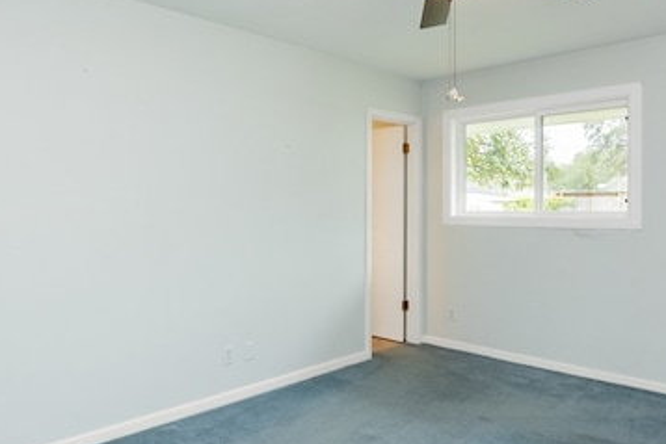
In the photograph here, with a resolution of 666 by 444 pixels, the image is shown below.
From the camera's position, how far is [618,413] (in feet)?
11.3

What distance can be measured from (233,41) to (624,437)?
3.42m

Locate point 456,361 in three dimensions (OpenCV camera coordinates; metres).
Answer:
(1.05, 1.16, 4.65)

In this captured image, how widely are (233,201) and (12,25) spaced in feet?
5.19

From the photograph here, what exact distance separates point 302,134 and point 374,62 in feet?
3.06

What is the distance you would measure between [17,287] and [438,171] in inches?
137

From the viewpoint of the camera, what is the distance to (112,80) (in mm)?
3155

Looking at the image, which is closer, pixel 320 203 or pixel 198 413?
pixel 198 413

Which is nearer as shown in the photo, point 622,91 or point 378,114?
point 622,91

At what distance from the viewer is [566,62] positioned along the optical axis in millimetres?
4149

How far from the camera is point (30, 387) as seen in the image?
2.93 metres

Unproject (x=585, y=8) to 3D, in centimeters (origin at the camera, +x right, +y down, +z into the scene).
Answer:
(152, -130, 319)

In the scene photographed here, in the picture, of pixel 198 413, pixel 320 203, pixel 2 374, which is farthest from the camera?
pixel 320 203

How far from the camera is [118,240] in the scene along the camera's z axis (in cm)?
322

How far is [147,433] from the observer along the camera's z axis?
329 centimetres

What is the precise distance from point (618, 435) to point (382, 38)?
291 cm

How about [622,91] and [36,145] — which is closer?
[36,145]

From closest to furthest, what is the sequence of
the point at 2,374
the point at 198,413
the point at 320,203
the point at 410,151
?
the point at 2,374 < the point at 198,413 < the point at 320,203 < the point at 410,151

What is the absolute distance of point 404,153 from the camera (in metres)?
5.19

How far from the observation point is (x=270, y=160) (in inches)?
156

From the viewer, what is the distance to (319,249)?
434cm

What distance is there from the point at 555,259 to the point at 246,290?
7.86 feet

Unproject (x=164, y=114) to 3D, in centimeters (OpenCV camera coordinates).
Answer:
(-102, -66, 338)
